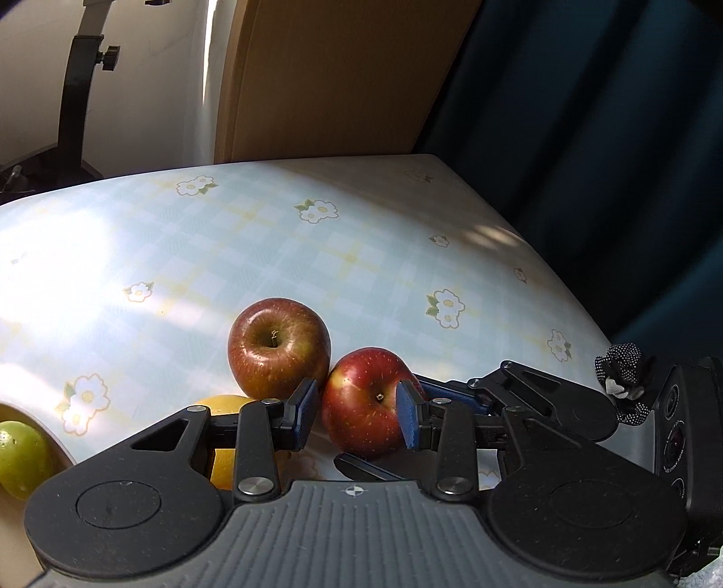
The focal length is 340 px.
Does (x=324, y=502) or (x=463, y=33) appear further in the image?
(x=463, y=33)

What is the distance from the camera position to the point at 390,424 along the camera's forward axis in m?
0.16

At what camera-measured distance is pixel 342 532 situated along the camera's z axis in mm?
48

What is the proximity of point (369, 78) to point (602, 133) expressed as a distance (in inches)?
12.84

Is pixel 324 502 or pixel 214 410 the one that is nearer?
pixel 324 502

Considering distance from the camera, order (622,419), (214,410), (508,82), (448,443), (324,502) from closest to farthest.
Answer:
(324,502) < (448,443) < (214,410) < (622,419) < (508,82)

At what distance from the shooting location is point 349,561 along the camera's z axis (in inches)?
1.65

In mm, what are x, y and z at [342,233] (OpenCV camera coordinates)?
(-12, -70, 325)

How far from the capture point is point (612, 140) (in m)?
0.31

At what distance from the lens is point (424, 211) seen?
15.62 inches

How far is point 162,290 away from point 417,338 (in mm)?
206

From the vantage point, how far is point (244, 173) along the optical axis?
1.135 ft

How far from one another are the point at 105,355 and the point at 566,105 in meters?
0.59

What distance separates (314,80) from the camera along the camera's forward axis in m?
0.34

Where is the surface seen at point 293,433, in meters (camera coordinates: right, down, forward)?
(-0.019, 0.039, 0.098)

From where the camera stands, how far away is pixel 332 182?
38.0 cm

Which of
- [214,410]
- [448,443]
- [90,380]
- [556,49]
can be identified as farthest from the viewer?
[556,49]

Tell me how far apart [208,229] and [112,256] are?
3.66 inches

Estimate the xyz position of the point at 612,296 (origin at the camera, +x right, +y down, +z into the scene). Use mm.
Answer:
(364, -14, 377)

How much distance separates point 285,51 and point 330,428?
14.82 inches

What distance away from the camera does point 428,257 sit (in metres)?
0.34

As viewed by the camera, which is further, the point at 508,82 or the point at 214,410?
the point at 508,82

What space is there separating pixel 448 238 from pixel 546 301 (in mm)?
144
